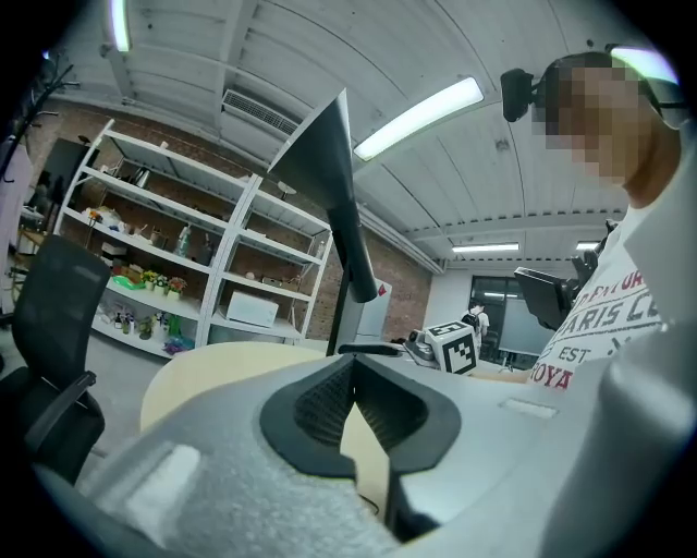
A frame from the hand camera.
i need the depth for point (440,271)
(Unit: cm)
399.3
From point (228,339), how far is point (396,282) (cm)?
319.0
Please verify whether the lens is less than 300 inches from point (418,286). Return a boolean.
True
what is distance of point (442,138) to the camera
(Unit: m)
1.223
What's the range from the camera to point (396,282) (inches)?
139.4
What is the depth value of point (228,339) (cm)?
147.9
